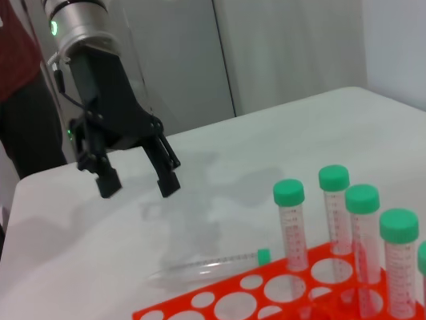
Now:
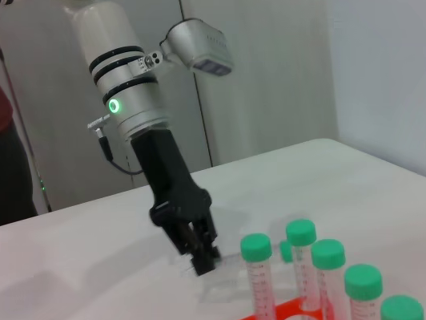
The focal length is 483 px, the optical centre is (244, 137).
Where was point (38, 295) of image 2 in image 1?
[74, 239]
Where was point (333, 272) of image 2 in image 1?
[367, 216]
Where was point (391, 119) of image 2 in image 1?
[423, 65]
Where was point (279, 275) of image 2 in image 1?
[311, 220]
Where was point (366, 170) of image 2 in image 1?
[395, 118]
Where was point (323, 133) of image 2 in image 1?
[350, 81]
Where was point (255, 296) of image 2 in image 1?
[287, 239]
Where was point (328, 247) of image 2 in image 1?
[362, 192]
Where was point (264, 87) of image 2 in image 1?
[289, 35]
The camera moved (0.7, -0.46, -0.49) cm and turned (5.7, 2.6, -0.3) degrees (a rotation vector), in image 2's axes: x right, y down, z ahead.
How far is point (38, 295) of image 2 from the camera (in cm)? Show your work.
Same point in image 1: (74, 239)
Lens distortion: small
Without the rotation = (74, 239) rotated by (-5.7, -2.6, 0.3) degrees = (43, 292)
Disparity in x = 43 − 38 = 5 px, too small to triangulate
Depth ≈ 51.2 cm
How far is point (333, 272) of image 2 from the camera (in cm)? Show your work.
Same point in image 1: (367, 216)
Lens distortion: small
Without the rotation = (367, 216) rotated by (-5.7, -2.6, 0.3) degrees = (346, 266)
Disparity in x = 346 − 333 = 13 px
Pixels from centre = 346 − 244 = 102 px
Depth = (focal length × move right − pixels from centre × move ahead) ÷ disparity = (483 × 0.7 − 102 × (-0.49)) ÷ 13 = (338.1 − (-49.98)) ÷ 13 = 388.08 ÷ 13 = 29.9 cm
